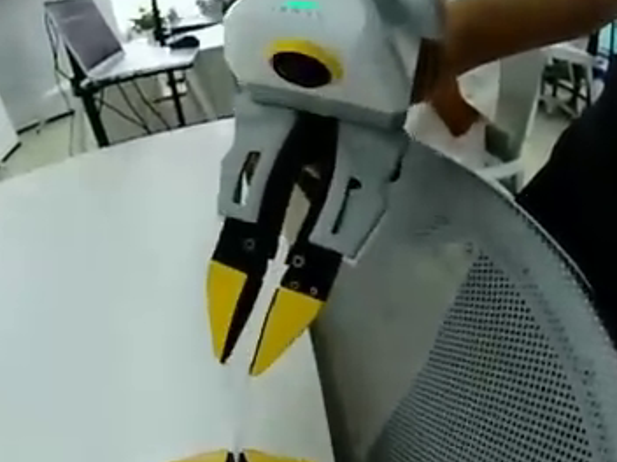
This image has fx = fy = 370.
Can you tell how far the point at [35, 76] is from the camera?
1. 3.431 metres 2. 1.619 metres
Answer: 1
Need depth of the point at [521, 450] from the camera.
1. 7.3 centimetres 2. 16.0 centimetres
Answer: 2
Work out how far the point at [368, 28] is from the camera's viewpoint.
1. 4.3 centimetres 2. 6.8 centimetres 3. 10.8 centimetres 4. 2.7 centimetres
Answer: 3
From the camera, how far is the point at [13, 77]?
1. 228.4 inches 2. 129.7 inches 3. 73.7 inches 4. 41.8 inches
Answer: 2
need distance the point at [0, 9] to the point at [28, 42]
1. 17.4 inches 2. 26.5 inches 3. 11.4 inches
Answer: 2
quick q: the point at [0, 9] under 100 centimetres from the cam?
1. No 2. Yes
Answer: 1
